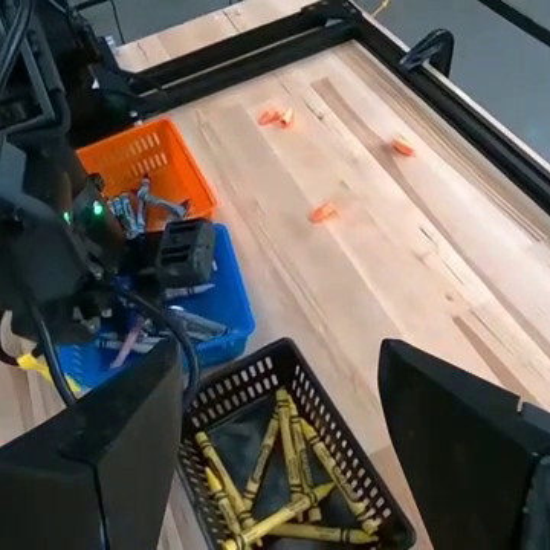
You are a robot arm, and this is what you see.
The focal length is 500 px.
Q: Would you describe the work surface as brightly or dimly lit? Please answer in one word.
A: Brightly
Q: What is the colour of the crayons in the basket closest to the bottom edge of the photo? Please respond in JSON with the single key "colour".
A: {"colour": "yellow"}
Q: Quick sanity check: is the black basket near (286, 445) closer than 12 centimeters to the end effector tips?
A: Nope
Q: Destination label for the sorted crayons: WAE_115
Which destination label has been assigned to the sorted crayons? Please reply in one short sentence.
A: The assigned destination label is WAE_115.
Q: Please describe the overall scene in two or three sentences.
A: Three plastic baskets stand on a wooden work surface, and crayons are visible in the one nearest the bottom of the photo. Several small orange objects lie loose on the surface, and two dark gripper jaws frame the lower part of the view. Other dark robotic equipment and cables occupy the left side.
